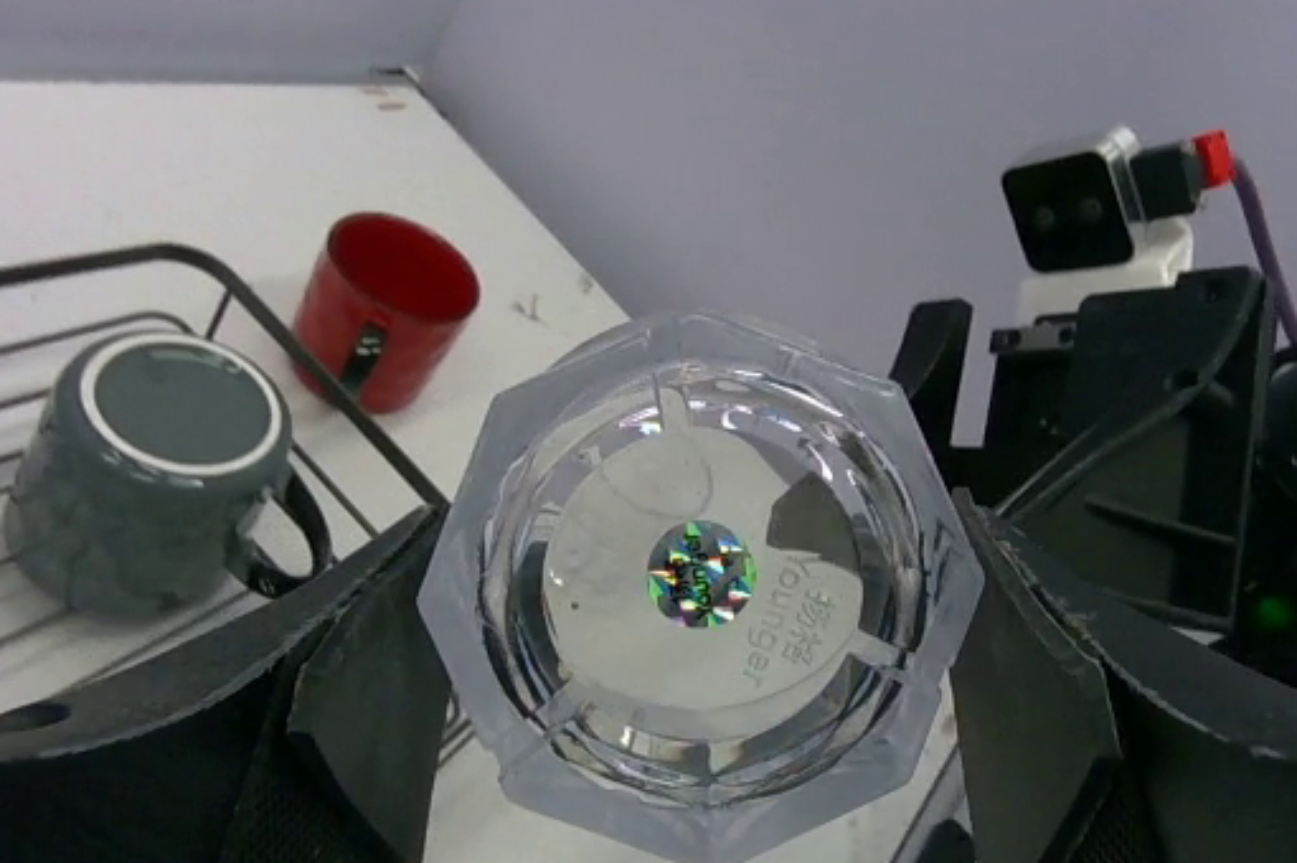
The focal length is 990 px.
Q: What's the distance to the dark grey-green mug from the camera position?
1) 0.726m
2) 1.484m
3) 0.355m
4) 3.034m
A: 3)
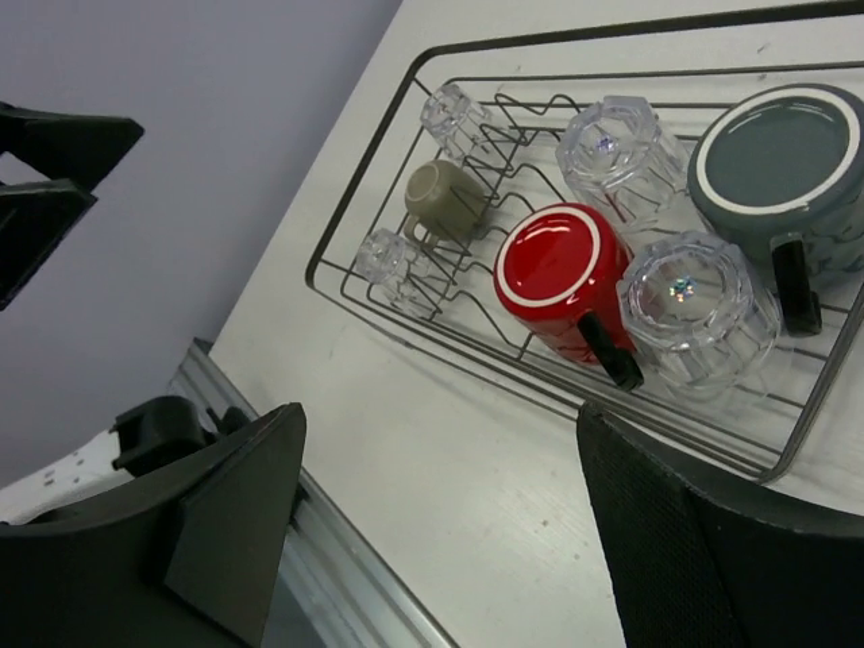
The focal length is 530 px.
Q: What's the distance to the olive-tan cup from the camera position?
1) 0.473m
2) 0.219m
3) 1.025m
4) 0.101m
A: 1)
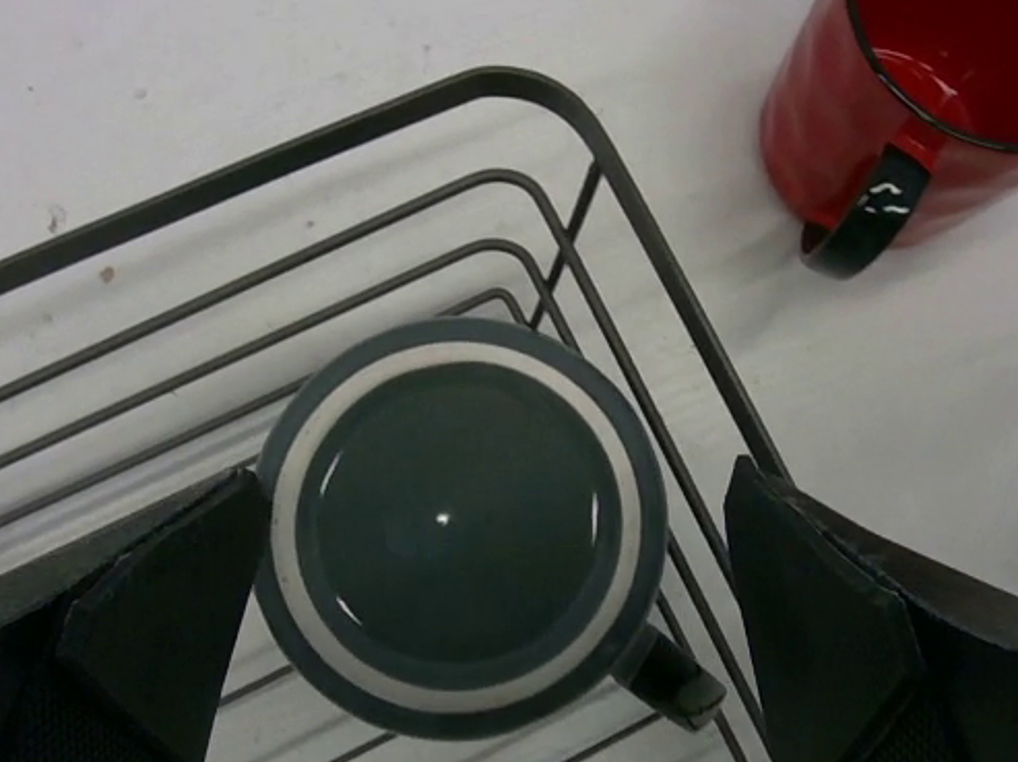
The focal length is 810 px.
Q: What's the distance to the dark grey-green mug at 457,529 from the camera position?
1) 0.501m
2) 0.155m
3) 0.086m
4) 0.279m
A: 2)
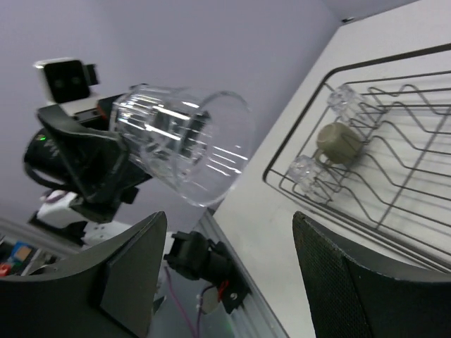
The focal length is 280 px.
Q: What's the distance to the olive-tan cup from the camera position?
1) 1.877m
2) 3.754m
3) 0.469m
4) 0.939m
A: 3)
